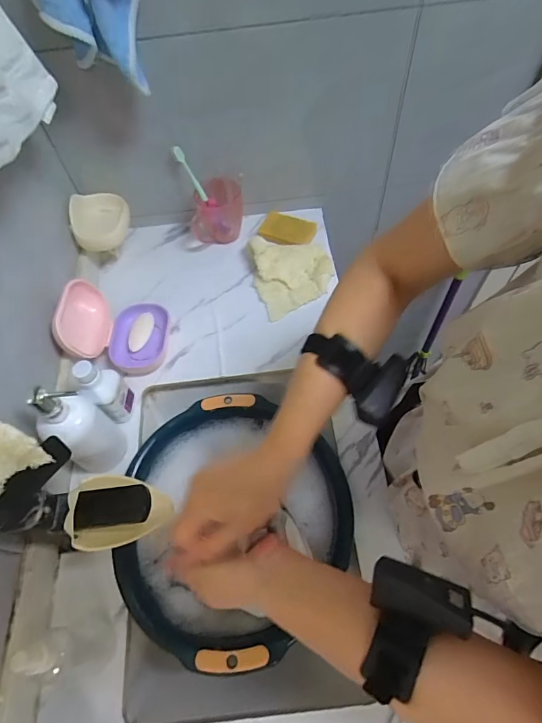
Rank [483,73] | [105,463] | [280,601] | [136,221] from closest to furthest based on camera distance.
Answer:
1. [280,601]
2. [105,463]
3. [483,73]
4. [136,221]

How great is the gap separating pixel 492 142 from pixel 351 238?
0.62 meters

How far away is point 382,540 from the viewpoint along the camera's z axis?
54.9 cm

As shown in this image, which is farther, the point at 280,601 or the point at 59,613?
the point at 59,613

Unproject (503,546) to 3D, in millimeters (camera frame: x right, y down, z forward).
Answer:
(166, 132, 299)

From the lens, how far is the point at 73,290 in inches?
26.88

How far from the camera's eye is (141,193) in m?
0.92

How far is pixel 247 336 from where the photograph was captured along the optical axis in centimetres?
73.8

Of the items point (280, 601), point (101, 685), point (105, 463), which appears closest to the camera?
point (280, 601)

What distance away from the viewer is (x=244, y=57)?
69.1 centimetres

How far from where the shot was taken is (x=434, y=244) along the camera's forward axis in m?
0.36

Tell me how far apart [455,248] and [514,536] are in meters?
0.21

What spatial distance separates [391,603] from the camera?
30.3 cm

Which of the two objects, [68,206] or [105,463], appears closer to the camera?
[105,463]

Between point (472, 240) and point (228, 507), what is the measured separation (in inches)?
11.45

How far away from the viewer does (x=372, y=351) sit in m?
0.42

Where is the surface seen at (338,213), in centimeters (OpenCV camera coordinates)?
(14.5, -31.6, 89.5)

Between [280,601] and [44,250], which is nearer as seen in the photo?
[280,601]

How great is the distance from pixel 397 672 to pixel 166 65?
2.781 ft

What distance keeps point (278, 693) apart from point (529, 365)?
0.50 m

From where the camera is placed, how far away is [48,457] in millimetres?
437

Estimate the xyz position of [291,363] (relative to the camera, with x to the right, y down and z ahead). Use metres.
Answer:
(0.035, 0.004, 0.708)

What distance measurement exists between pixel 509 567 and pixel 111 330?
2.079 feet
